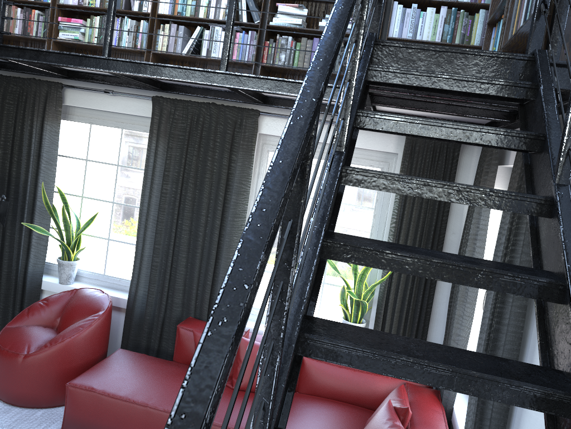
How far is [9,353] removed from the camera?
353 centimetres

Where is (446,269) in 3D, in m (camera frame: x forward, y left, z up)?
(1.14, -0.37, -0.17)

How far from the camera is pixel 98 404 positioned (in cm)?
325

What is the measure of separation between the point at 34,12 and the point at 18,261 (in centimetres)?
217

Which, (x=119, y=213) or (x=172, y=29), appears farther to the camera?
(x=119, y=213)

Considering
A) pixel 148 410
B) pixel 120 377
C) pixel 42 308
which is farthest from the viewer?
pixel 42 308

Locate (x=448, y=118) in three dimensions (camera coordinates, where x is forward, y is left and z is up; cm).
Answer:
(364, -120, 56)

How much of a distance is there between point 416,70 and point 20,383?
11.3 feet

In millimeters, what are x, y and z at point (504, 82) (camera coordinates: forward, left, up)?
(1592, -705, 359)

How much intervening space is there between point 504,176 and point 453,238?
0.65 metres

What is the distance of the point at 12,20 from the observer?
417 cm

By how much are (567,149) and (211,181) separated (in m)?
3.12

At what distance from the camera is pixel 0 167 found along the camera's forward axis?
14.6ft

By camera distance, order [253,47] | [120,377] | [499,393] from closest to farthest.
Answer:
[499,393]
[120,377]
[253,47]

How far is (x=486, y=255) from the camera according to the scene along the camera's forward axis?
341cm

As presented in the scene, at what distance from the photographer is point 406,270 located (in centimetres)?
116

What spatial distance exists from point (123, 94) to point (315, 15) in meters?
1.73

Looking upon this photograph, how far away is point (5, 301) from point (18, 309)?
0.17m

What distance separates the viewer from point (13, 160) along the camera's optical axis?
4.40m

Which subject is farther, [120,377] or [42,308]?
[42,308]

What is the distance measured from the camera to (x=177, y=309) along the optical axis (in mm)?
4153

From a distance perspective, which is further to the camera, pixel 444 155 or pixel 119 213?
pixel 119 213

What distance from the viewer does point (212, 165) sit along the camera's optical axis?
404 centimetres
